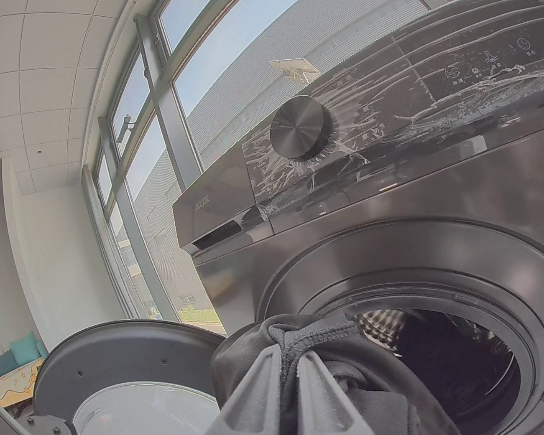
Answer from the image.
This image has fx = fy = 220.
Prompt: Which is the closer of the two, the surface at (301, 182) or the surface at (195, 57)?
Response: the surface at (301, 182)

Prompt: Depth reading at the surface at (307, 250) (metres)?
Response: about 0.2 meters

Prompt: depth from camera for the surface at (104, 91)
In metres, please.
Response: about 2.0 meters

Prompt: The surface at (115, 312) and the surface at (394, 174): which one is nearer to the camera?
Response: the surface at (394, 174)

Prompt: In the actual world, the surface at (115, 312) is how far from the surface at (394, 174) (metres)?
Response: about 3.8 meters

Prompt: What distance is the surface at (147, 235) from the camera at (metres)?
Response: about 2.2 meters

